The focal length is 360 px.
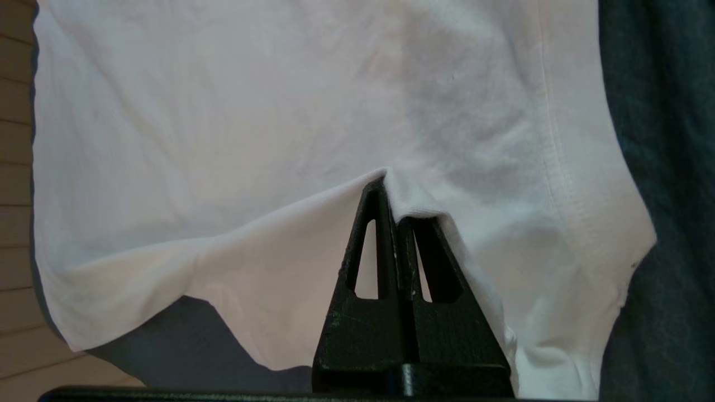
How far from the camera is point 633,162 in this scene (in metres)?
0.146

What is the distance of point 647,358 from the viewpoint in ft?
0.457

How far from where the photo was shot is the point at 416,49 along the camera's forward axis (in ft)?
0.582

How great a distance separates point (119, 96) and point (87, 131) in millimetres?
82

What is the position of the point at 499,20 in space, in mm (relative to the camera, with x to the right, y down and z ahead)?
(61, -80, 156)

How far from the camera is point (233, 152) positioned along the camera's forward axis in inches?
10.51

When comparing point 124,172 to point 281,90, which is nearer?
point 281,90

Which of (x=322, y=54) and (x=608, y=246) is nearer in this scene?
(x=608, y=246)

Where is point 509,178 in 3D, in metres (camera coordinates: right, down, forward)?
(0.065, -0.011, 0.155)

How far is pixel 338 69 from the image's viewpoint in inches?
8.22

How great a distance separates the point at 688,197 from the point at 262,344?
8.97 inches

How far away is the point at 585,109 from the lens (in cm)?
14.0

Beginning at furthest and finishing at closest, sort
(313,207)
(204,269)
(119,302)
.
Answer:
1. (119,302)
2. (204,269)
3. (313,207)

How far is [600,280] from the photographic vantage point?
126 millimetres

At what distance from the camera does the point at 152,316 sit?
0.333 metres

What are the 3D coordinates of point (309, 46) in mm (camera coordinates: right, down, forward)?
(-31, -98, 224)

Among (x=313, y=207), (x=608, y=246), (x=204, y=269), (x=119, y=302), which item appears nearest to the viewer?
(x=608, y=246)

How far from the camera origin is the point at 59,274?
1.411 feet

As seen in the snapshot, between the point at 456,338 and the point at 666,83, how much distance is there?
135 mm

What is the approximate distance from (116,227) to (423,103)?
346 millimetres

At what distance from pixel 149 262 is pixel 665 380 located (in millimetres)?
345

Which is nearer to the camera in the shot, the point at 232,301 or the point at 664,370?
the point at 664,370

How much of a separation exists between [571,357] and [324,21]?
213mm
